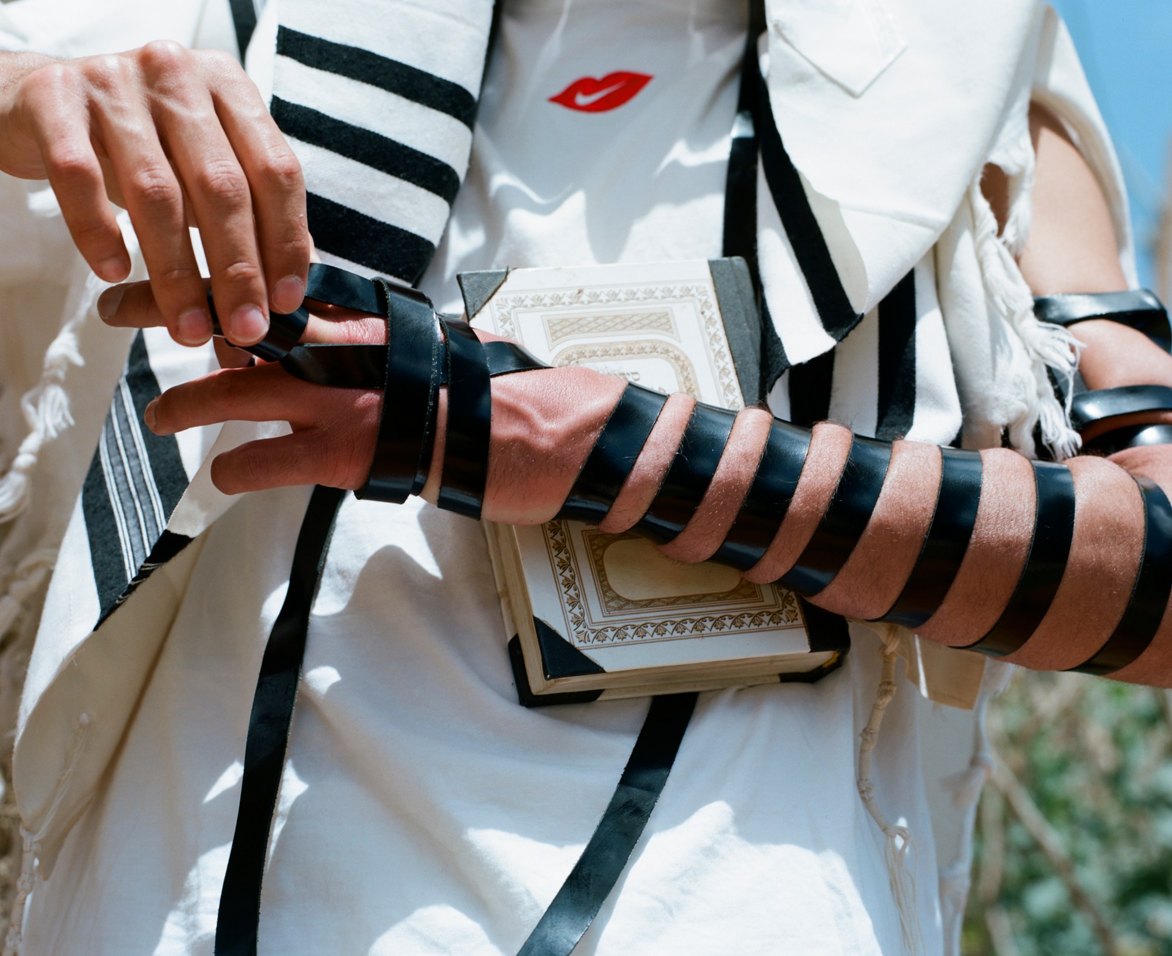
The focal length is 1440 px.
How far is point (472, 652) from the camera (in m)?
0.639
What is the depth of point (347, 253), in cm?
67.1
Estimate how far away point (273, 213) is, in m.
0.542
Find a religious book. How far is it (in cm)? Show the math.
Position in the image: (625, 579)
Endpoints: (614, 266), (660, 691)
Size in the image = √((660 − 614)² + (691 − 266)²) = 427 px
Real size ≈ 18.5 cm
Depth = focal length × real size / size in the image = 1440 × 18.5 / 427 = 62.4 cm
